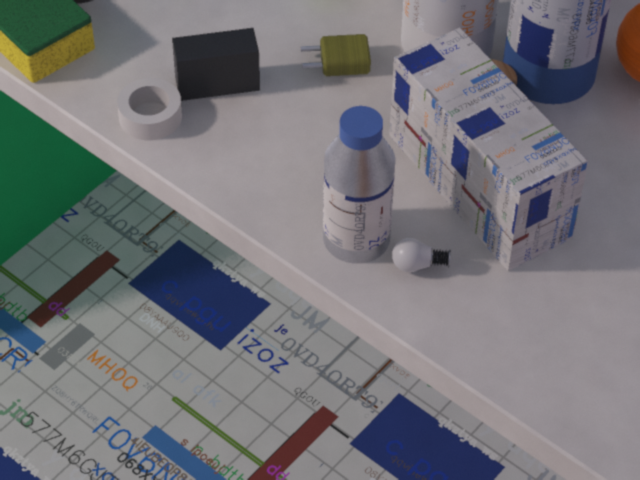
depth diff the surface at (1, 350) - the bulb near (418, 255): 1.04 meters
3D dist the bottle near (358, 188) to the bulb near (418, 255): 0.08 meters
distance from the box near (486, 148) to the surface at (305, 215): 0.16 meters
